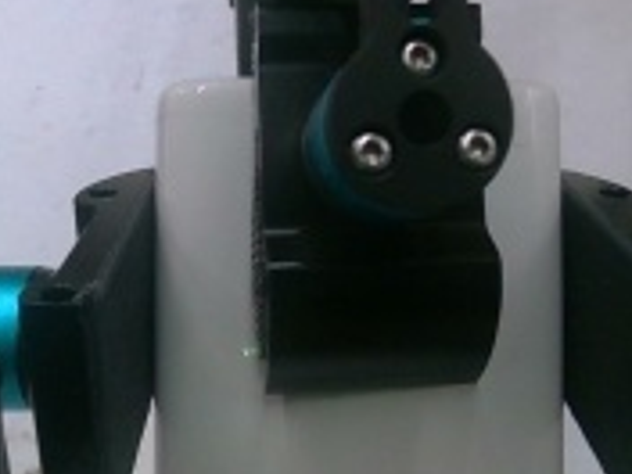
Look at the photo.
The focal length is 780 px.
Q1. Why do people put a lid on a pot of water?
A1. A lid traps heat so the water boils faster.

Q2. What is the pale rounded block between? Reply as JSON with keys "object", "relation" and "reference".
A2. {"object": "pale rounded block", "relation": "between", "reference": "two black side arms"}

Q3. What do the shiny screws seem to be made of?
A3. They seem to be made of silvery metal.

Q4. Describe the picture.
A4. A pale, rounded block sits between two black mechanical arms, with a black part bearing three screws in front of it and a teal cylinder at the left.

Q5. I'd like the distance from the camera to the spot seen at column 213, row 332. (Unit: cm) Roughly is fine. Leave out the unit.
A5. 9

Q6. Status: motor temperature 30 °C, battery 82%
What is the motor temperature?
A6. 30 °C

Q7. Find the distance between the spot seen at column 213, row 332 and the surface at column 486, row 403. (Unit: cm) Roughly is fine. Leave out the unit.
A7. 3

